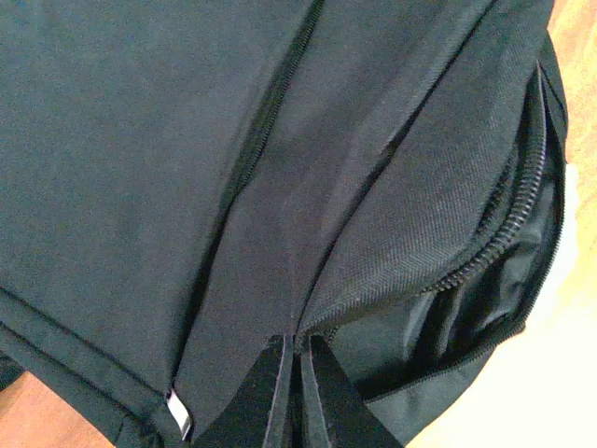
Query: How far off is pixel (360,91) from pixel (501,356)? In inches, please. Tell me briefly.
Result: Roughly 7.4 inches in a straight line.
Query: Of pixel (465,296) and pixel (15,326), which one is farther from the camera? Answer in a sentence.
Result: My answer is pixel (15,326).
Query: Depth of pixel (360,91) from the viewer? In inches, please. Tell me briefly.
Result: Somewhere near 8.3 inches.
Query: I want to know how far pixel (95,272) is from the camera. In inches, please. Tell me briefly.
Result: Around 10.1 inches.
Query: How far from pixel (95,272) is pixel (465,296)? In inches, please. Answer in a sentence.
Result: They're about 9.5 inches apart.
